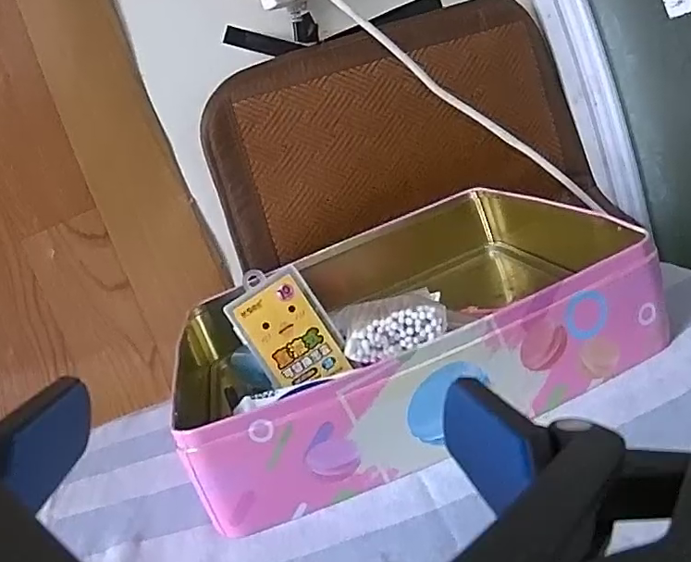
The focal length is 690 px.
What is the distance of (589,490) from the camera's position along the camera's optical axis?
0.251 feet

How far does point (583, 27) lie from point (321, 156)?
250 mm

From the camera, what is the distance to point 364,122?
56.3 cm

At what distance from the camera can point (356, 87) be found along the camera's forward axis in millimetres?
556

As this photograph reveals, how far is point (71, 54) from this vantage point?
52.6 centimetres

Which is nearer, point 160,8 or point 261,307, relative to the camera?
point 261,307

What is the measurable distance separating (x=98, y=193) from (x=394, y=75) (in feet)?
0.885

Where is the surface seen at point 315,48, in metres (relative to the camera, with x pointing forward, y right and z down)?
(0.561, -0.023, -0.196)

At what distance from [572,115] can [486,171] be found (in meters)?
0.103

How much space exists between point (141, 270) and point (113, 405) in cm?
13.0

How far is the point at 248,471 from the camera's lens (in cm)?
33.2

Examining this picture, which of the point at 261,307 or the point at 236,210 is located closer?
the point at 261,307

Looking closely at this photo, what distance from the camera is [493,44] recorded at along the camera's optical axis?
572mm

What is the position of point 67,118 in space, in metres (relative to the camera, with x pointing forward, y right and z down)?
(0.537, -0.232, -0.135)

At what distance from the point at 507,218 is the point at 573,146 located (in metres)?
0.118

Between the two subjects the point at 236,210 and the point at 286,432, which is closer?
the point at 286,432

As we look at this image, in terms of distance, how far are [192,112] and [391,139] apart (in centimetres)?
17.1

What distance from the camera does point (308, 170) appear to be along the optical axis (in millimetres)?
563

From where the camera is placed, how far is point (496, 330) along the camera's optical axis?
1.093ft

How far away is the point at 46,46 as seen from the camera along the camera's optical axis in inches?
20.44

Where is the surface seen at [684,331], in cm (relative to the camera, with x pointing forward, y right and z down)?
(38.4, 20.7, 3.3)
